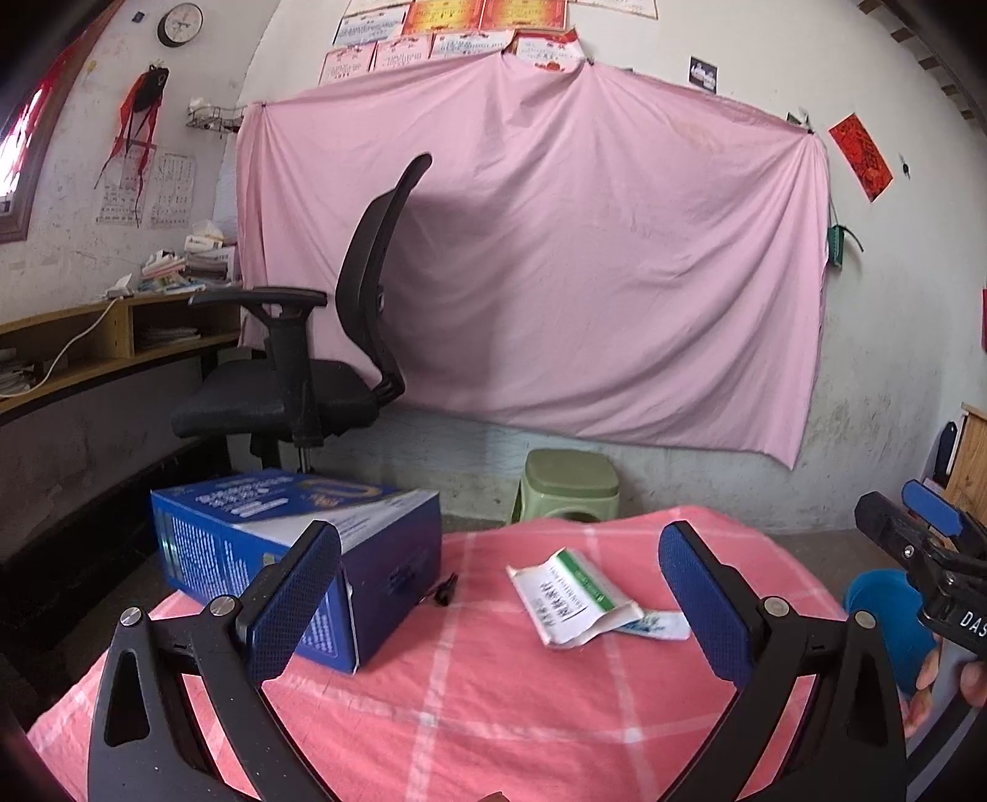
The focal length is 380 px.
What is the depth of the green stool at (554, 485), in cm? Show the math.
Physical size ~ 24.3 cm
Edges: (519, 485), (618, 485)
Size in pixels = 618 - 519 = 99 px
Depth = focal length * physical size / size in pixels = 380 * 24.3 / 99 = 93.3 cm
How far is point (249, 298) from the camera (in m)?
0.460
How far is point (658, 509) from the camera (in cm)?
115.0
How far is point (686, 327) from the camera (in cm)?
92.0
